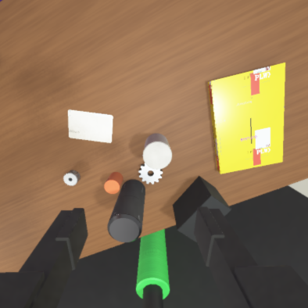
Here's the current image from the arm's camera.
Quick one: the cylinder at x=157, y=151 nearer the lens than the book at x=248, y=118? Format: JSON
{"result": true}

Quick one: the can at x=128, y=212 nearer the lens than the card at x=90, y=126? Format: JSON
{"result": true}

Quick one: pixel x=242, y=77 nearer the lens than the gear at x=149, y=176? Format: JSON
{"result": true}

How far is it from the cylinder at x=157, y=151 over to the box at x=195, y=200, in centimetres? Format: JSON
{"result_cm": 12}

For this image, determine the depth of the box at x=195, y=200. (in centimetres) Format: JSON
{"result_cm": 32}

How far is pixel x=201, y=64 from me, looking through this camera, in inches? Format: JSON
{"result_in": 13}

